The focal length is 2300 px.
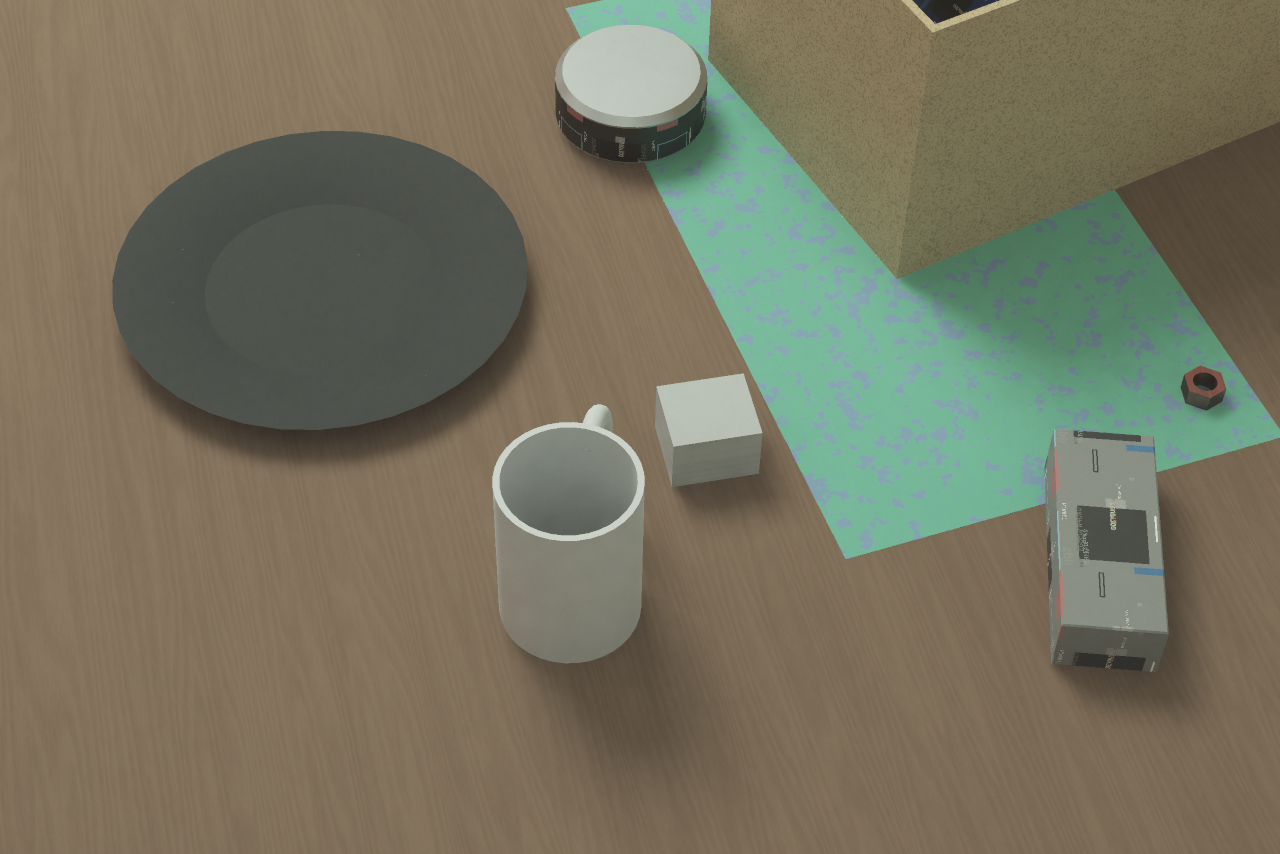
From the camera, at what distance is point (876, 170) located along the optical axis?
3.952 feet

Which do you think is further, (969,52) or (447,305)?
(447,305)

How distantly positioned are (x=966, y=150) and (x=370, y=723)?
1.385 ft

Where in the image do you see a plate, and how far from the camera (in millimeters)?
(319, 280), 1218 millimeters

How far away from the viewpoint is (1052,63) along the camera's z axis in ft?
3.825

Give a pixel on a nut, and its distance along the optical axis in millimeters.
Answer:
(1207, 381), 1181 millimeters

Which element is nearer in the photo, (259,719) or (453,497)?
(259,719)

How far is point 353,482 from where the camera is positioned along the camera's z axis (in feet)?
3.725

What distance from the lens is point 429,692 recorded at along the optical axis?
3.468 feet

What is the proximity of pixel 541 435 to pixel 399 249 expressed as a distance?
0.769 ft

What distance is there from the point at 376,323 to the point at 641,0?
300 mm

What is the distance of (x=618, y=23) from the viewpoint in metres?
1.361

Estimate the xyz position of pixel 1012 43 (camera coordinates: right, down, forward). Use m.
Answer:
(0.184, -0.189, 1.137)

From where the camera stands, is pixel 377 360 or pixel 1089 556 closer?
pixel 1089 556

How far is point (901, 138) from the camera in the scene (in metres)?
1.167

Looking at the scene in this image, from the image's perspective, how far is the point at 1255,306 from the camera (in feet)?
4.008

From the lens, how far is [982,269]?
1236mm

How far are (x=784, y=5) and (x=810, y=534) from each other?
0.976 ft

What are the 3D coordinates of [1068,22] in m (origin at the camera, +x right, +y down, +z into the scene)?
(0.214, -0.202, 1.149)
